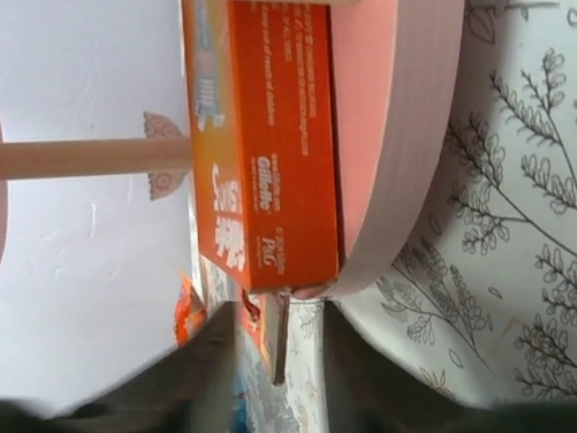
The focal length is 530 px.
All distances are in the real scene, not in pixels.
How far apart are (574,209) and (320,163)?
0.191 feet

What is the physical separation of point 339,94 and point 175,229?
745 millimetres

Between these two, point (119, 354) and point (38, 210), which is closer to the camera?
point (38, 210)

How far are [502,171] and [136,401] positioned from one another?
9.0 centimetres

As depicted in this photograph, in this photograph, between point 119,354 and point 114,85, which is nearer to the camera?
point 114,85

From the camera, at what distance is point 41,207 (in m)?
0.777

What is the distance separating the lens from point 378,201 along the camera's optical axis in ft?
0.400

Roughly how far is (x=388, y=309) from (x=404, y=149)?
0.079 metres

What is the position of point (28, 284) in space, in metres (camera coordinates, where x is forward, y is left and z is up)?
(0.808, 0.403, -0.105)

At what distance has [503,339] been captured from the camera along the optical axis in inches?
4.80

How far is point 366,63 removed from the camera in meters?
0.116

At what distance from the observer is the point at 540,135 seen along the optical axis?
10.7 centimetres

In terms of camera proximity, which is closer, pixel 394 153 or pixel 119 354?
pixel 394 153

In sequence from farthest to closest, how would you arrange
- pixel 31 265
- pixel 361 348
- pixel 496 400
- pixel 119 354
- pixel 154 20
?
1. pixel 119 354
2. pixel 31 265
3. pixel 154 20
4. pixel 496 400
5. pixel 361 348

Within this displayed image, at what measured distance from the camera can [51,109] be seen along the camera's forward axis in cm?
74.0

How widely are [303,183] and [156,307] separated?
0.800m

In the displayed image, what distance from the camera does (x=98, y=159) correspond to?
1.423 feet

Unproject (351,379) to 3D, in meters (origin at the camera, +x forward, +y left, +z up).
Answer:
(0.088, -0.011, -0.028)

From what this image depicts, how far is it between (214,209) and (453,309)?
0.082 m

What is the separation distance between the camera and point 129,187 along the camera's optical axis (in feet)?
2.641

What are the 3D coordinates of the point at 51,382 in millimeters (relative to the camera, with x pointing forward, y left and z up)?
(872, 401, -281)

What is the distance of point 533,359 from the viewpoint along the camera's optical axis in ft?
0.369

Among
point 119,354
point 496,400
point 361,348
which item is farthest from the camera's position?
point 119,354
